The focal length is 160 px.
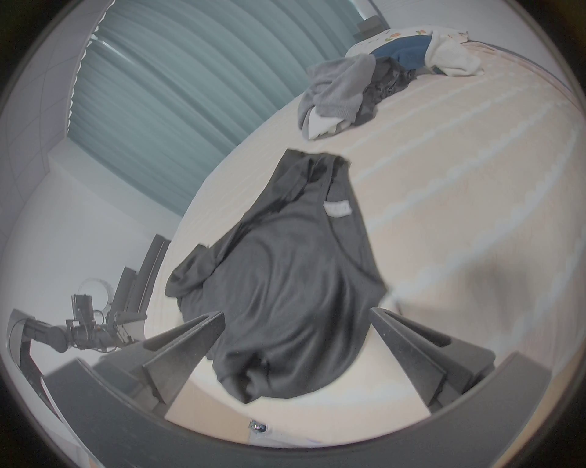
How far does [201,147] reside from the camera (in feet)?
4.741

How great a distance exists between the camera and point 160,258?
6.093 ft

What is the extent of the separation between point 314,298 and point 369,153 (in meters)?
0.215

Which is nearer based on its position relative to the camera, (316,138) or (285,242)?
(285,242)

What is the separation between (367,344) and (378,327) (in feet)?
0.148

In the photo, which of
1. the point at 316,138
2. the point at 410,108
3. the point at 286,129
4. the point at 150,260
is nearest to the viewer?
the point at 410,108

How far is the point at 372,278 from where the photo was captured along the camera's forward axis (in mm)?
125

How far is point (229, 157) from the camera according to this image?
1.091 m

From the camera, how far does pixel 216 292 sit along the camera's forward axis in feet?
0.895

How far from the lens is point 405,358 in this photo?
0.052 m

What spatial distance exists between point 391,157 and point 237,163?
75.4 centimetres

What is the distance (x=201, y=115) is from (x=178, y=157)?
62.8 cm

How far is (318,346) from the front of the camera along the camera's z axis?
123 millimetres

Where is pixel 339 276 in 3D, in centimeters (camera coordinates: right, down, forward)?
(4.6, 4.1, 14.8)

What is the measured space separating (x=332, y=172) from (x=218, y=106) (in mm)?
1601

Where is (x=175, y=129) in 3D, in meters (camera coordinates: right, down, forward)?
(-1.230, -1.112, 1.232)

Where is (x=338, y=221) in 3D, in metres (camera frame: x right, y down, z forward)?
(0.055, -0.016, 0.184)

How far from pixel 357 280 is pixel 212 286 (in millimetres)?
279

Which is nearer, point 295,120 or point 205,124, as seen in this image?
point 295,120

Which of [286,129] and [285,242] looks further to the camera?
[286,129]

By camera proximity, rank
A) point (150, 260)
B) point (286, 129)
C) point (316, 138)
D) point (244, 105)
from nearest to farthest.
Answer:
1. point (316, 138)
2. point (286, 129)
3. point (244, 105)
4. point (150, 260)

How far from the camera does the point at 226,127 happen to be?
1313 millimetres

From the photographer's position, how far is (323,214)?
20.1 cm
